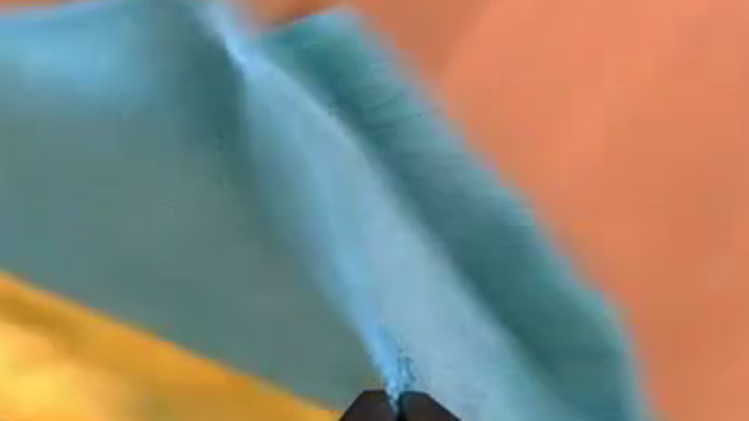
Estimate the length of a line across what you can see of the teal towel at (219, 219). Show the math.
Real size ≈ 10.9 cm
Edge pixels: (169, 338), (306, 20)
Size in the image = √((306 − 169)² + (338 − 20)²) = 346 px
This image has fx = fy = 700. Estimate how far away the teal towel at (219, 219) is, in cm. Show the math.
Depth = focal length × real size / size in the image = 700 × 10.9 / 346 = 22.1 cm
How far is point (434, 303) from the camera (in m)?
0.236
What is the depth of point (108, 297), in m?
0.221
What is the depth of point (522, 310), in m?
0.258
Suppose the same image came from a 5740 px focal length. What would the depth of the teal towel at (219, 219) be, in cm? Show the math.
Depth = focal length × real size / size in the image = 5740 × 10.9 / 346 = 180.8 cm
